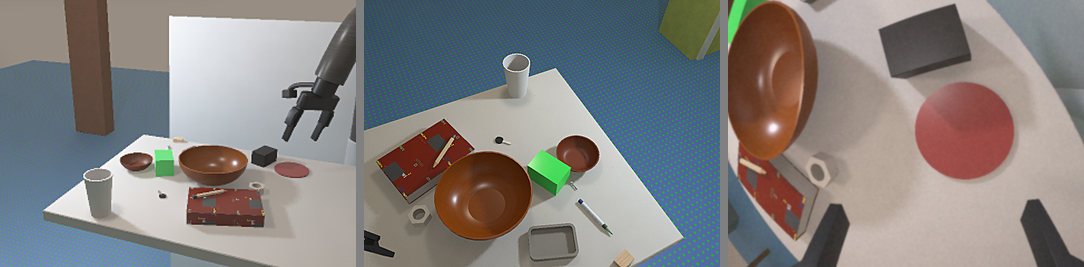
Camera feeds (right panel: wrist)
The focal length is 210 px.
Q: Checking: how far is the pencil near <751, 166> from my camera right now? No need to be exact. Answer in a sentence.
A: The distance from the camera to the pencil near <751, 166> is 11 in.
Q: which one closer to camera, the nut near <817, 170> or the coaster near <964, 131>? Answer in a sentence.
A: Between the nut near <817, 170> and the coaster near <964, 131>, the one closer to the camera is the coaster.
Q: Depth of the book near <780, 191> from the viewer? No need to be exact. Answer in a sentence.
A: The book near <780, 191> has a depth from the camera of 11 in.
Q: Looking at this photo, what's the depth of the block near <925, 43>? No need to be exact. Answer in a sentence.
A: From the look of it, the block near <925, 43> is 6 in from the camera.
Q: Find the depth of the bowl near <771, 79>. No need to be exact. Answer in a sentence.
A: The range from the camera to the bowl near <771, 79> is 10 in.
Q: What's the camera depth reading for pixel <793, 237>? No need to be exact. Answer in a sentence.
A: From the look of it, pixel <793, 237> is 12 in from the camera.
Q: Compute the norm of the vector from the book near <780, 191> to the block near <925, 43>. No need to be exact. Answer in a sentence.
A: The direct distance between the book near <780, 191> and the block near <925, 43> works out to 11 in.
